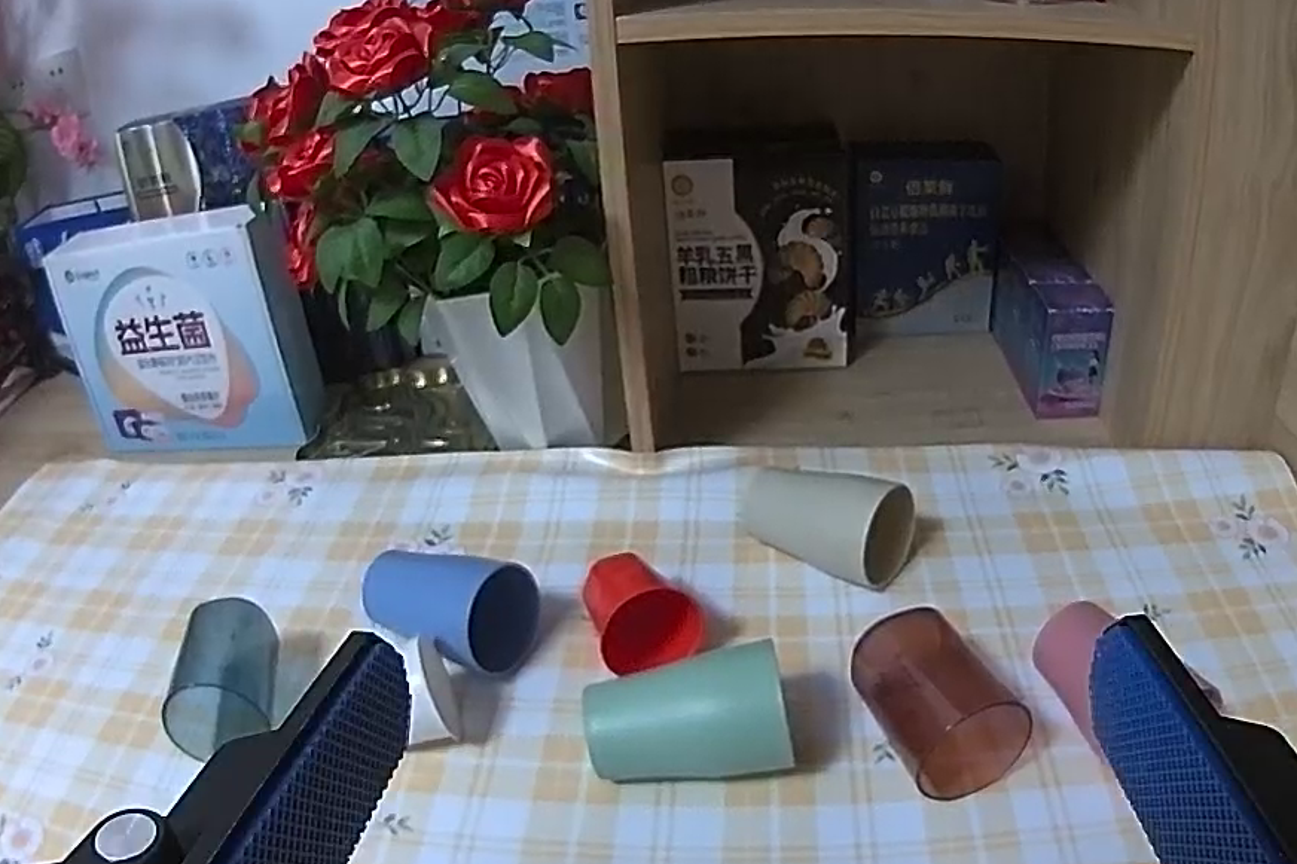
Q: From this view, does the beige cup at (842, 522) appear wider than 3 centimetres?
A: Yes
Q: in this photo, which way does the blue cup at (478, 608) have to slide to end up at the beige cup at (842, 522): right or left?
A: Right
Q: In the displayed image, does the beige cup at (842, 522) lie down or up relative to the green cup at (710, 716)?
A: Up
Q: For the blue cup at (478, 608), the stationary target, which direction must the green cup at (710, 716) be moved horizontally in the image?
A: Left
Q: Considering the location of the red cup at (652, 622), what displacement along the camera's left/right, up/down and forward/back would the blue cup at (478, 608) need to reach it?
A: Right by 10.6 centimetres, down by 0.7 centimetres and forward by 1.0 centimetres
